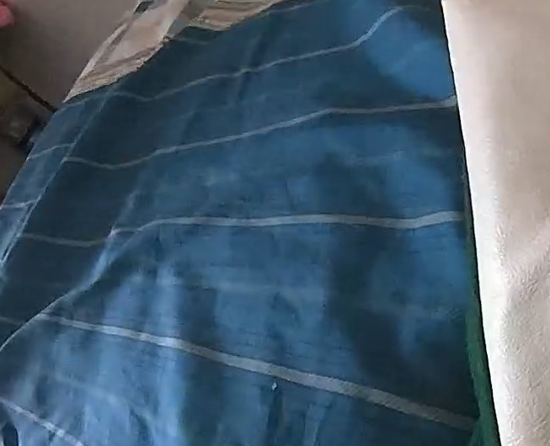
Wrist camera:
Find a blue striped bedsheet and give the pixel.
(217,306)
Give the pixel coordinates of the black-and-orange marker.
I don't see the black-and-orange marker anywhere in the frame.
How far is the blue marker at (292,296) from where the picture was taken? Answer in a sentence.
I can't see the blue marker here.
